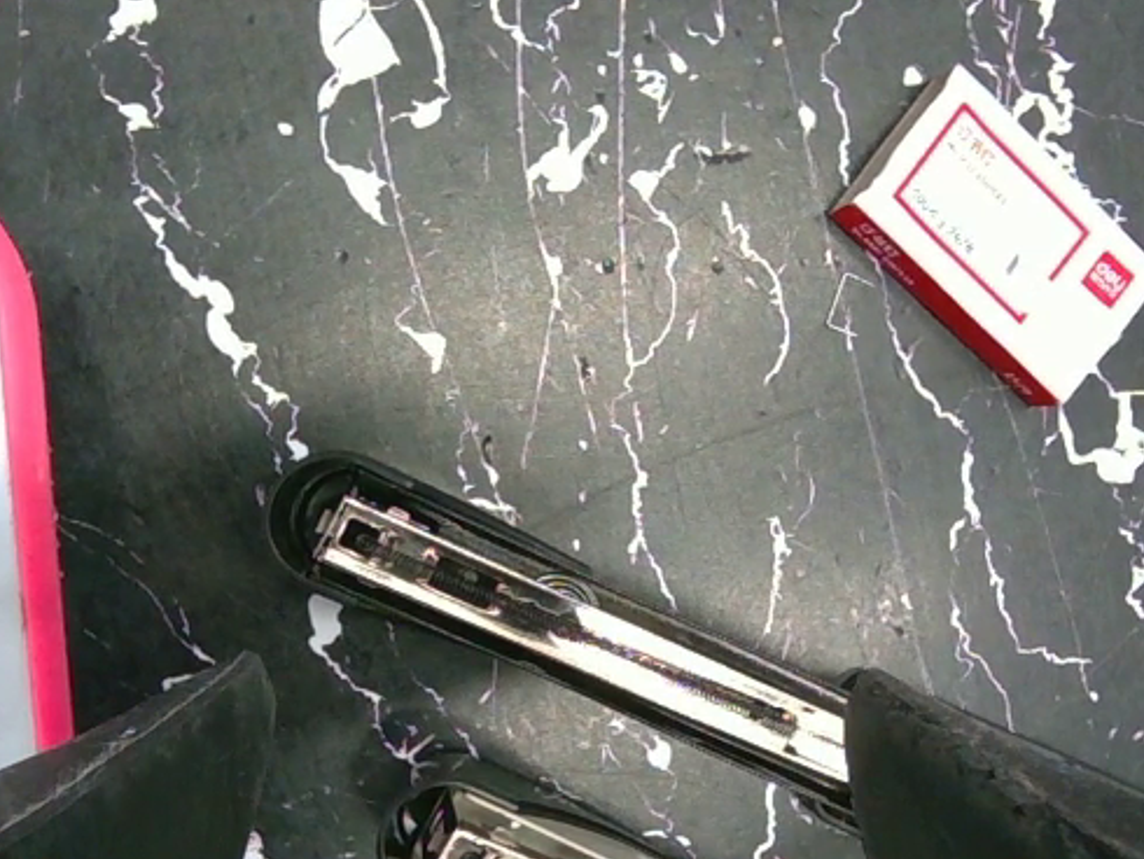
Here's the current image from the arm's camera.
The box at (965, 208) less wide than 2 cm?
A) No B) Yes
A) No
